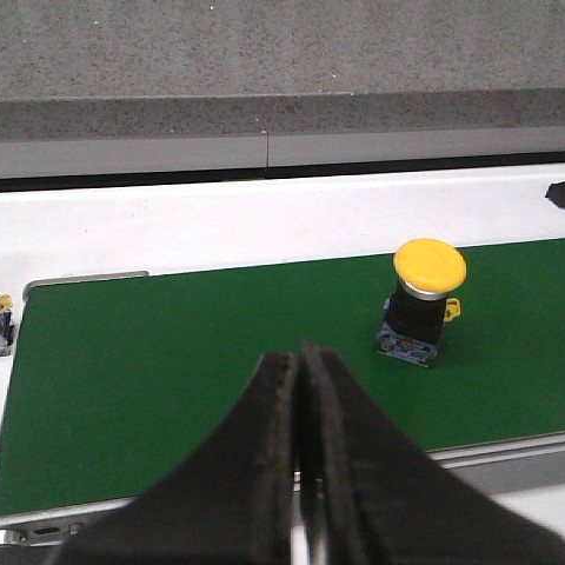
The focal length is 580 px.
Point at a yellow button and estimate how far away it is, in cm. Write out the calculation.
Pixel: (429, 264)
Endpoints: (394, 266), (465, 266)
Span in pixels = 465 - 394 = 71 px
Real span ≈ 3.7 cm
Distance = focal length · real span / span in pixels = 580 · 3.7 / 71 = 30.2 cm
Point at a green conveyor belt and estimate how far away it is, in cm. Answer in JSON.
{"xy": [131, 367], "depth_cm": 33.9}
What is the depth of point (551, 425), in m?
0.323
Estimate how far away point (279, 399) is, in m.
0.094
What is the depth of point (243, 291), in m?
0.384
